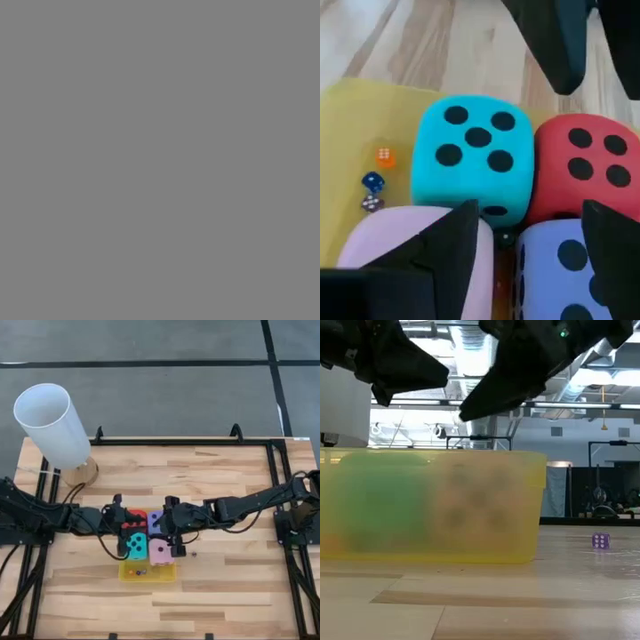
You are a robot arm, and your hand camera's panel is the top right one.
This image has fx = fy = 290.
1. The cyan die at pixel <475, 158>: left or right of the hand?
Left.
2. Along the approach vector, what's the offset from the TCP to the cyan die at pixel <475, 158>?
8 cm.
